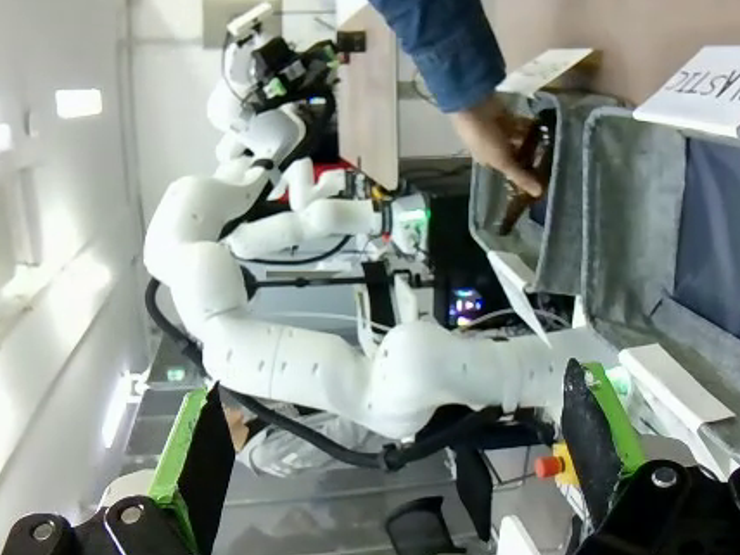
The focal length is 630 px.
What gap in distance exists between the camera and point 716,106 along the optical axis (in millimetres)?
358

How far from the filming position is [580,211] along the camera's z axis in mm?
577

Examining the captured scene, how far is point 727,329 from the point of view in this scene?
1.601ft

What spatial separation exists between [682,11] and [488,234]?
363mm

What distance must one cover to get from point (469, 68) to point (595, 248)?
0.645 ft

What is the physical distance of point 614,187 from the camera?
530 mm

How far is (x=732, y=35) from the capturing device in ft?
1.44

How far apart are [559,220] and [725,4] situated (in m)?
0.26

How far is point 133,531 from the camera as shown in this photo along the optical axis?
94 mm

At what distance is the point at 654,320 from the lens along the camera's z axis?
0.56 m

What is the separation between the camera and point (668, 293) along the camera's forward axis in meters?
0.55

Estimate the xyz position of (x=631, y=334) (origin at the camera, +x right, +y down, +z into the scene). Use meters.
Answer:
(0.241, 0.054, 0.546)

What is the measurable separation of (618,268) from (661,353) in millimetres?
96

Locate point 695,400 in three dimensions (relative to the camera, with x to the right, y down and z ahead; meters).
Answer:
(0.246, 0.095, 0.428)

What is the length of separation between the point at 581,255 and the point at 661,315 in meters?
0.10

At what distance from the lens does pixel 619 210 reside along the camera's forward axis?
537 millimetres

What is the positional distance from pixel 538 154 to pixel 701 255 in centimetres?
21.3

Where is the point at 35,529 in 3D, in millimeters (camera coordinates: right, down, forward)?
(-56, 43, 91)
